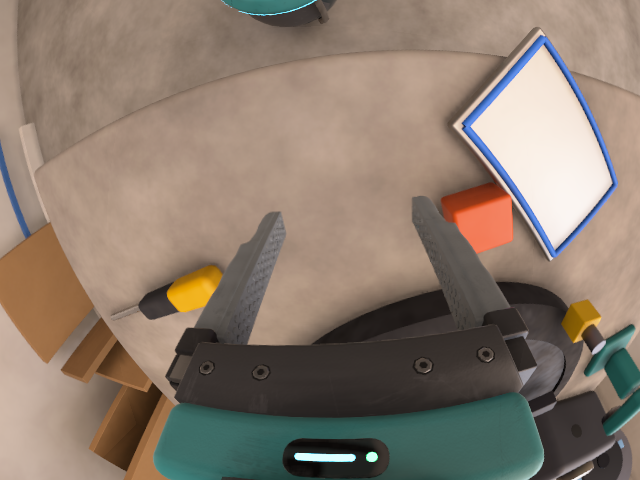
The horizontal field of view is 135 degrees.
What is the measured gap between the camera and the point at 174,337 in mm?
396

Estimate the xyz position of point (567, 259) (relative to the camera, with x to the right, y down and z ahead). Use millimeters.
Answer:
(329, 26, 255)

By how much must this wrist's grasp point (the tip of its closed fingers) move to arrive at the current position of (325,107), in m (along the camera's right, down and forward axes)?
(-0.012, -0.097, 0.045)

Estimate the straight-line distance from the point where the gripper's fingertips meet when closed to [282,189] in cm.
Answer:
10.6

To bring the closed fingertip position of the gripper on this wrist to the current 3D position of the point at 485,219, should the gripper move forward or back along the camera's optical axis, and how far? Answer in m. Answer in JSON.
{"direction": "forward", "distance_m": 0.038}

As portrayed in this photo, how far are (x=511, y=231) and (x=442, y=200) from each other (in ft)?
0.241

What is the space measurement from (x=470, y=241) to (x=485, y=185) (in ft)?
0.191

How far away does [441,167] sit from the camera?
8.92 inches

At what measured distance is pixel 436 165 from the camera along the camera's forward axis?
0.226 metres

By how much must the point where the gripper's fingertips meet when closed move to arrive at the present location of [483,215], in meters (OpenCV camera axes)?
(0.123, -0.006, 0.036)

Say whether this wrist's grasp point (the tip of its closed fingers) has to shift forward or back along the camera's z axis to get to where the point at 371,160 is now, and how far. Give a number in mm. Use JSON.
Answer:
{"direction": "forward", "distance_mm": 65}

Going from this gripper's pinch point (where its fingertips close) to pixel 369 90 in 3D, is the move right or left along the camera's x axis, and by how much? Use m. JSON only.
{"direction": "right", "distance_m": 0.025}

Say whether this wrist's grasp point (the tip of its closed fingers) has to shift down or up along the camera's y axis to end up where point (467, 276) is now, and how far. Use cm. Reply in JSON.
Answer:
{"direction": "down", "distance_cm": 2.8}

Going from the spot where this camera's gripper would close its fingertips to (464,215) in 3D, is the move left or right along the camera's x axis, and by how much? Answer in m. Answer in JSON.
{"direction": "right", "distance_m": 0.104}

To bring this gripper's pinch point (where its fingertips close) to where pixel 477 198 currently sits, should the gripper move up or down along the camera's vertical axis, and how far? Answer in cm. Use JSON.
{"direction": "up", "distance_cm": 2.1}

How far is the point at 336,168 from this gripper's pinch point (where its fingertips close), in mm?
87

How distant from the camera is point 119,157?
24.7cm

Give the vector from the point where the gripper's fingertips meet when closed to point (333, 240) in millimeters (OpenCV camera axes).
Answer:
(-3, 16, 108)

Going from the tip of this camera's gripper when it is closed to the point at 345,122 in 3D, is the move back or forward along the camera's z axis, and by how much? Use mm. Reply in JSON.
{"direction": "forward", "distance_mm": 50}

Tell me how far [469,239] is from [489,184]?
6.0 centimetres
